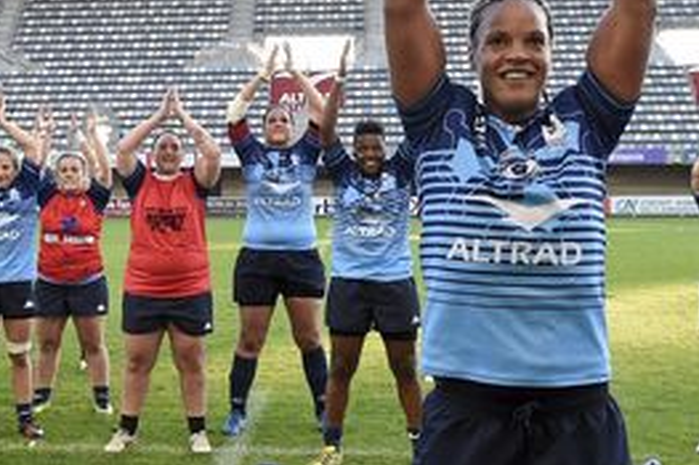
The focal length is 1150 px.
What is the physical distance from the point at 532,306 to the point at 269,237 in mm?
5371

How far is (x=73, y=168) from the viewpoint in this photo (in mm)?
8745

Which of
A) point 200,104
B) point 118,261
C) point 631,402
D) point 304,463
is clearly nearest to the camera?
point 304,463

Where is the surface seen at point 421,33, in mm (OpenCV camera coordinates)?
(167, -480, 2845)

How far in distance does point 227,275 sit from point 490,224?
17.3m

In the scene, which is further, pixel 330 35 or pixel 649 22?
pixel 330 35

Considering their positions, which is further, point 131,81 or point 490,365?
point 131,81

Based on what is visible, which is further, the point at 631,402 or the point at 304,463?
the point at 631,402

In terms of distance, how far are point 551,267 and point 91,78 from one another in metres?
44.9

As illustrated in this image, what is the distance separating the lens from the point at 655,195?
42875mm

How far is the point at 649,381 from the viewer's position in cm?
1060

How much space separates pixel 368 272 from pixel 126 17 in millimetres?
44069

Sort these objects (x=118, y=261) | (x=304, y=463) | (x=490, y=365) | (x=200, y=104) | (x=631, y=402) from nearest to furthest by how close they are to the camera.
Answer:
(x=490, y=365) → (x=304, y=463) → (x=631, y=402) → (x=118, y=261) → (x=200, y=104)

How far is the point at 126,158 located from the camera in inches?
296

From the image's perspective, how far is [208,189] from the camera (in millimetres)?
7758

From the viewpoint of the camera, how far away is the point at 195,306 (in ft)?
24.3

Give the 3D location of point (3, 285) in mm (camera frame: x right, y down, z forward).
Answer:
(-2417, 371, 7836)

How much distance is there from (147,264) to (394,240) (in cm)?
160

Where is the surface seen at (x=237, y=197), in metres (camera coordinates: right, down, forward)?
(-4.19, -1.30, 43.05)

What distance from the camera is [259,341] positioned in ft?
26.8

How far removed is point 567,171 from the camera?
282cm

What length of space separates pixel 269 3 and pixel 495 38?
47.6 metres

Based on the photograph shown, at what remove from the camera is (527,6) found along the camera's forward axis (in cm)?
289
